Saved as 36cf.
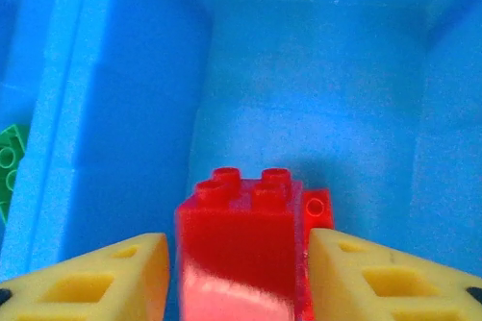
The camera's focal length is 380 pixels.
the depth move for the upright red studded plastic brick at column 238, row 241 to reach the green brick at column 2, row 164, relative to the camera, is farther
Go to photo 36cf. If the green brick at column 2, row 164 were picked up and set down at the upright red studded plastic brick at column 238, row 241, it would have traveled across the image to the right.
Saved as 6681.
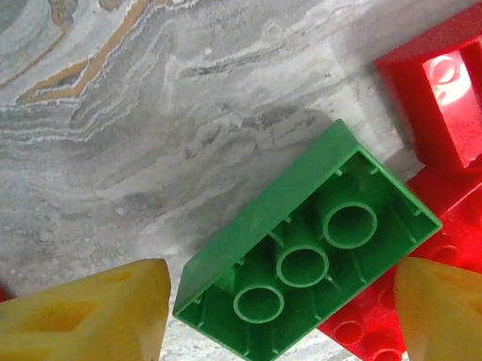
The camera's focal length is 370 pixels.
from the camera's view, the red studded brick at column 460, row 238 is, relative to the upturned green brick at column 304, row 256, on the right.
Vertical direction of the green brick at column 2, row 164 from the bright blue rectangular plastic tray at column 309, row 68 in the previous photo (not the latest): down
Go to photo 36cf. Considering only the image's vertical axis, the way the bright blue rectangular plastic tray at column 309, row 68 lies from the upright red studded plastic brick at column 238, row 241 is up.
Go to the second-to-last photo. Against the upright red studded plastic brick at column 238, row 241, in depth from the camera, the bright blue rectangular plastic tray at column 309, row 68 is farther.
